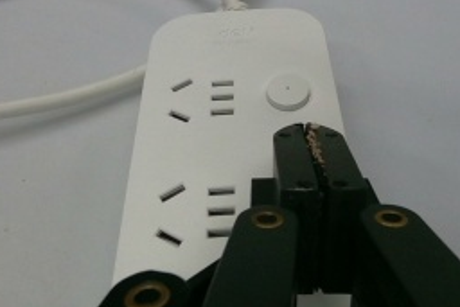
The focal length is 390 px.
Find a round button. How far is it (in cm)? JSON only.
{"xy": [290, 92], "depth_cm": 12.3}
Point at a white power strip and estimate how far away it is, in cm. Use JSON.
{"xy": [239, 78], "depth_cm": 13.0}
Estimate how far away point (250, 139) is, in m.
0.116
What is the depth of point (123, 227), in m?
0.103
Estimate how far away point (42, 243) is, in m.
0.132
